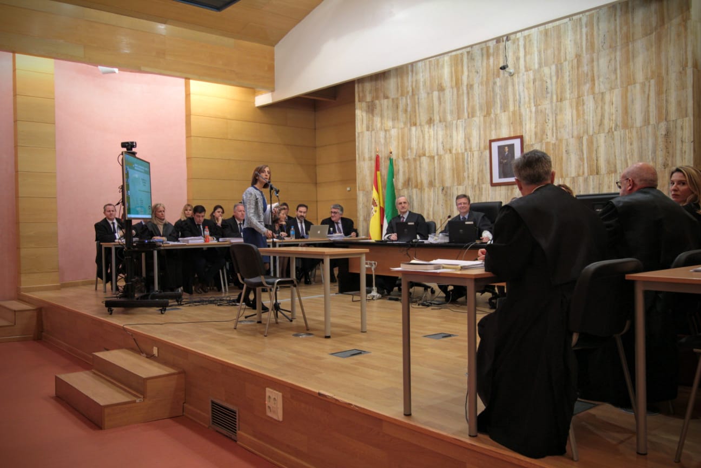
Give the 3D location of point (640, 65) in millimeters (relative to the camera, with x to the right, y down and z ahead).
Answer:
(3137, -1825, 6227)

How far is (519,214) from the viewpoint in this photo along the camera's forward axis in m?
2.08

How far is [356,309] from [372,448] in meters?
3.23

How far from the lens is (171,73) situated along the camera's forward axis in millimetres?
8750

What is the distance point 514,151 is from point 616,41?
5.68 ft

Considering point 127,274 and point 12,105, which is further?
point 12,105

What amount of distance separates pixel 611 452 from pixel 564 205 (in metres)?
0.89

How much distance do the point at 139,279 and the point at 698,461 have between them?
17.1 ft

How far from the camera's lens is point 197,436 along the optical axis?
11.2 ft

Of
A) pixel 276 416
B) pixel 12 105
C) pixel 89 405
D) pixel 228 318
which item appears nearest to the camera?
pixel 276 416

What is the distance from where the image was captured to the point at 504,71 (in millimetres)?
7535

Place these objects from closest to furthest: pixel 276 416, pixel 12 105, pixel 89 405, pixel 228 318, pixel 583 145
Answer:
pixel 276 416
pixel 89 405
pixel 228 318
pixel 583 145
pixel 12 105

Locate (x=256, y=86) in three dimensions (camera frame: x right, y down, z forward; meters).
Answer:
(-1.62, -2.52, 9.88)

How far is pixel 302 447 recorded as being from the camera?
281 centimetres

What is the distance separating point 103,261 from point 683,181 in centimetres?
657

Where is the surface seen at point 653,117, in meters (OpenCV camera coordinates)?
(3.23, -1.24, 6.12)

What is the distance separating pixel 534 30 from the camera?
720 cm

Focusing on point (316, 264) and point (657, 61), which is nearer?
point (657, 61)

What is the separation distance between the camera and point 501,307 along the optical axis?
220 cm

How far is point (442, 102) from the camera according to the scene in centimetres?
834

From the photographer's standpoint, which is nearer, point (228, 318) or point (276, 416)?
point (276, 416)

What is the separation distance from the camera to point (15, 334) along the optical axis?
21.4 ft

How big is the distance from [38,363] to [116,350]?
136 cm
